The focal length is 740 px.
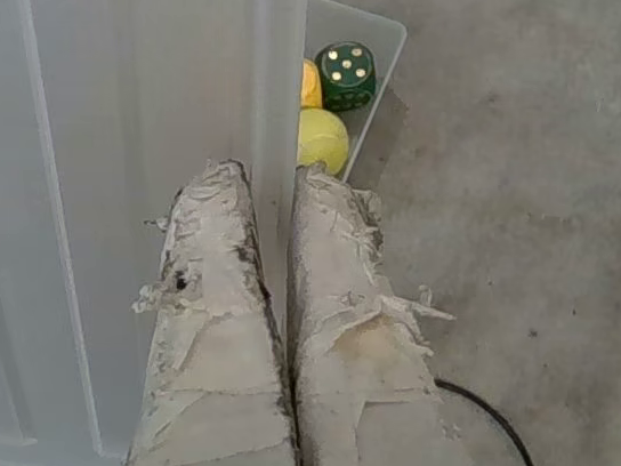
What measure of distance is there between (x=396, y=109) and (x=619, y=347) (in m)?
0.282

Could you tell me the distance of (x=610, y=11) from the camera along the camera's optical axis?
75.7 cm

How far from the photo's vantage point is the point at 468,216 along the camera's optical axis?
2.244 feet

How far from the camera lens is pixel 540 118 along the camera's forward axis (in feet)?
2.355

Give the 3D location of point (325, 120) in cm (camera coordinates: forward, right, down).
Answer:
(64.5, 1.0, -9.7)

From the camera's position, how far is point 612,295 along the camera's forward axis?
0.671m

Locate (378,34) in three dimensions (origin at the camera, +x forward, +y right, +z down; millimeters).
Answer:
(660, 56, -173)

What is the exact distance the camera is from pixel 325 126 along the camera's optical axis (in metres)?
0.641

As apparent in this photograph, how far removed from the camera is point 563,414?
0.637m

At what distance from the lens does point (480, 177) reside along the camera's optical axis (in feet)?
2.284

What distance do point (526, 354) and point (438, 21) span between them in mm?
328

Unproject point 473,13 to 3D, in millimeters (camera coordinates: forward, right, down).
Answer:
(749, 154, -215)

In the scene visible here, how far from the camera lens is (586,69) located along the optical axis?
73.6 centimetres

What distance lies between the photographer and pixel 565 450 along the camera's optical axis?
0.628 metres
